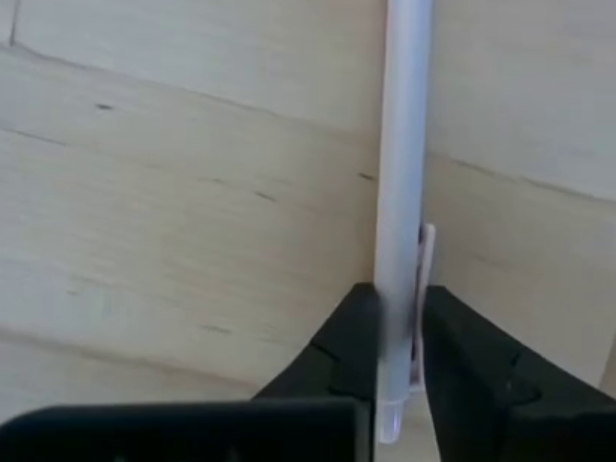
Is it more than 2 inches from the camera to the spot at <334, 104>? Yep.
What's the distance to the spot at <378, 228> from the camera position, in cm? The camera is 9.9 centimetres from the spot at <378, 228>.
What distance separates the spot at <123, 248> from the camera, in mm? Looks like 111 millimetres.
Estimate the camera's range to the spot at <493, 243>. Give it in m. Estimated at 0.100 metres.
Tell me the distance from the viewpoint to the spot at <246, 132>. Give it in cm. Estimated at 10.3 centimetres.
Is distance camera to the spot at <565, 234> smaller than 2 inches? Nope.
